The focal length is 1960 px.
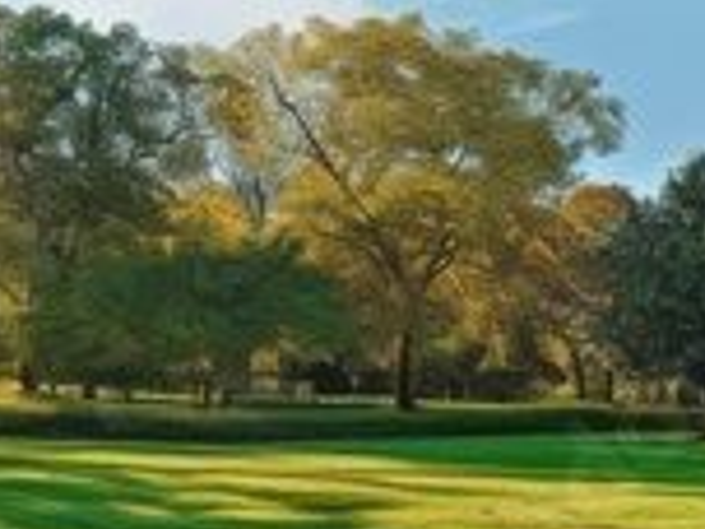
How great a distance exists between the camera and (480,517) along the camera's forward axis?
18387 mm

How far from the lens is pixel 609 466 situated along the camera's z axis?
2767 centimetres

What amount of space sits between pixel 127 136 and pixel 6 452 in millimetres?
24334

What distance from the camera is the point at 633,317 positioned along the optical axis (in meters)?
42.6

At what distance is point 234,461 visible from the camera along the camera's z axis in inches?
1131

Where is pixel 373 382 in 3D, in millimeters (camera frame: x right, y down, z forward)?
(953, 3492, 61056)

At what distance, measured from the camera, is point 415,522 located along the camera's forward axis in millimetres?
17896

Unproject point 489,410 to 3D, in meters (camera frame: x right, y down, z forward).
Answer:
(3.25, 3.36, 46.66)

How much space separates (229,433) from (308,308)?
6.73 meters

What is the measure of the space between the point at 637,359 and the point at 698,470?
52.4ft

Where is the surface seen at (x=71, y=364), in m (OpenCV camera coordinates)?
(-5.38, 2.14, 46.40)

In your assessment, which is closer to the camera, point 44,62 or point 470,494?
point 470,494

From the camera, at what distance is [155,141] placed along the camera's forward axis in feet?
174

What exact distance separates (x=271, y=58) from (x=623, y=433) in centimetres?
1936

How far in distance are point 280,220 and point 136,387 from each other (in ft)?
18.0

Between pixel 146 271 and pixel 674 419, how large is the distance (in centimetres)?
1264

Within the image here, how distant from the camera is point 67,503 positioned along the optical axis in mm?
19868

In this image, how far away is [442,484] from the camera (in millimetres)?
23343

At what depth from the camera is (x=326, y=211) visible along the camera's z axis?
52.8 meters
